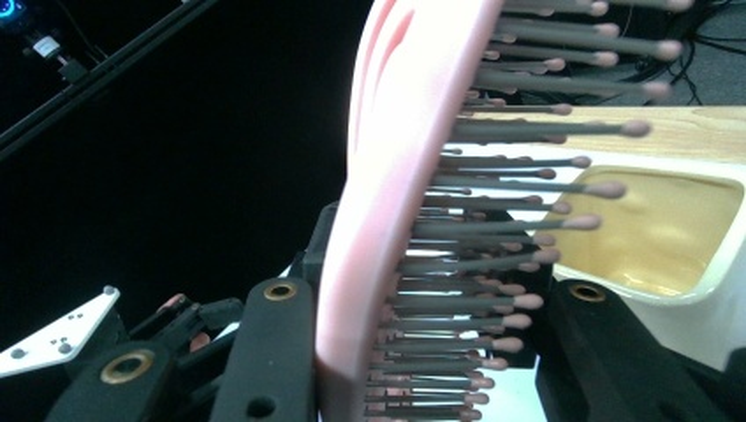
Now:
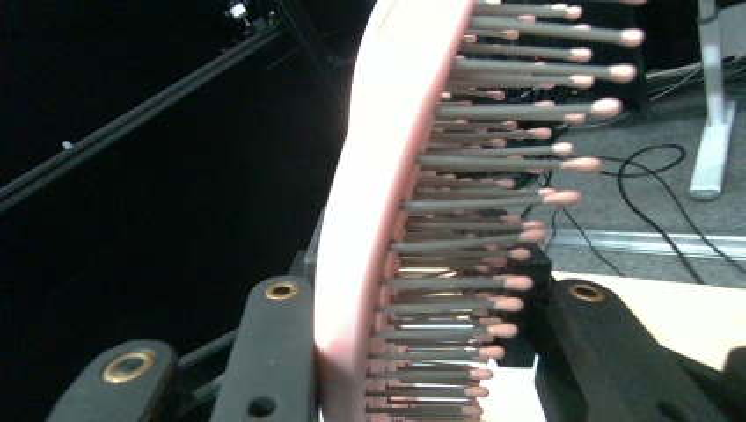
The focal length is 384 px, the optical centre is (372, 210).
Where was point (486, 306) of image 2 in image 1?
moved
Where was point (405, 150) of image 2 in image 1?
moved
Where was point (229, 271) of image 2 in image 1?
[324, 142]
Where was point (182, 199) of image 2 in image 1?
[283, 64]
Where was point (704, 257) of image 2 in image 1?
out of view
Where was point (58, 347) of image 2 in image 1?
[186, 188]
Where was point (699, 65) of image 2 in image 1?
out of view
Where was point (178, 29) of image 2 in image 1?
out of view
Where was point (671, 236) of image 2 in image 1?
out of view
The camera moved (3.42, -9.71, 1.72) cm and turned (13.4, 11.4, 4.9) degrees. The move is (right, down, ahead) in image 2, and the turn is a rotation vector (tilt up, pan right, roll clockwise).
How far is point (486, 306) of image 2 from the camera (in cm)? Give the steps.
In image 1: it moved, so can't triangulate
Depth by eye ≈ 7.0 cm
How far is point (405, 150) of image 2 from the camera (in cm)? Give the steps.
In image 1: it moved, so can't triangulate
Depth by eye ≈ 5.6 cm
